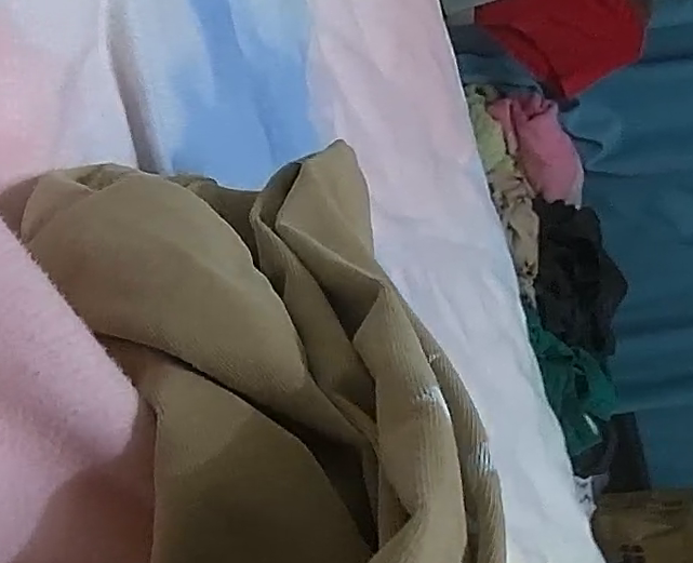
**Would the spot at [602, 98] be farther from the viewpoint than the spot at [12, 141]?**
Yes.

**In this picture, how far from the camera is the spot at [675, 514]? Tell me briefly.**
1.73 metres from the camera.

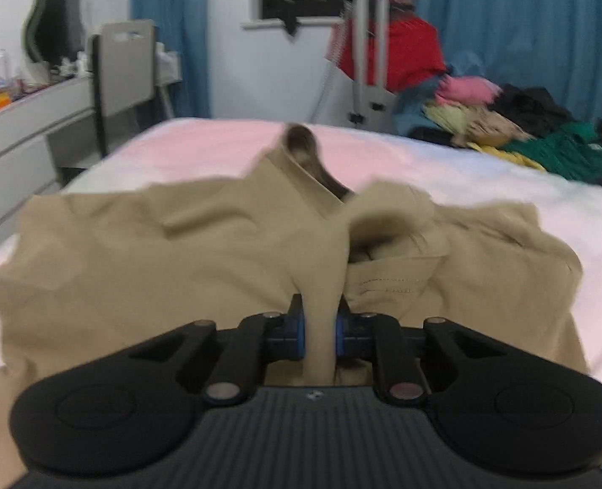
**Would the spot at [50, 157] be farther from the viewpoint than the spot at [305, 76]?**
No.

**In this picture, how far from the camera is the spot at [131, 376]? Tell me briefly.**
0.06 metres from the camera.

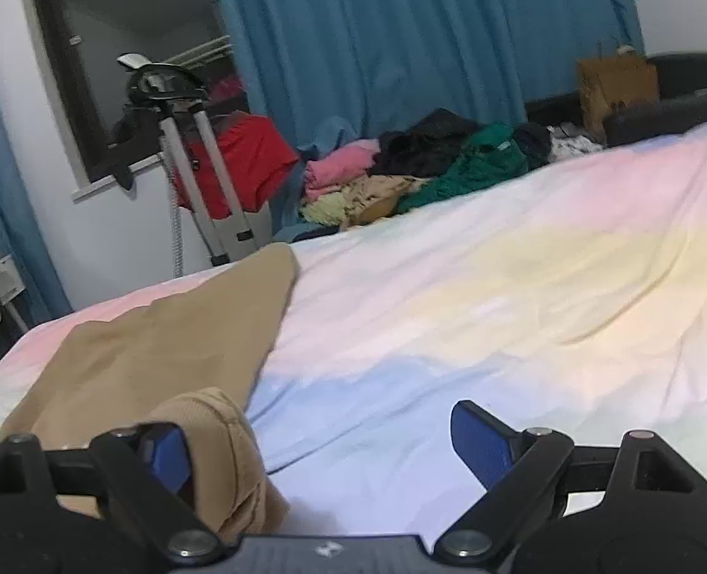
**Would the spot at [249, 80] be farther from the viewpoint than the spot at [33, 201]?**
No.

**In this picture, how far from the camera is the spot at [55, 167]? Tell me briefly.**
1.59 metres from the camera.

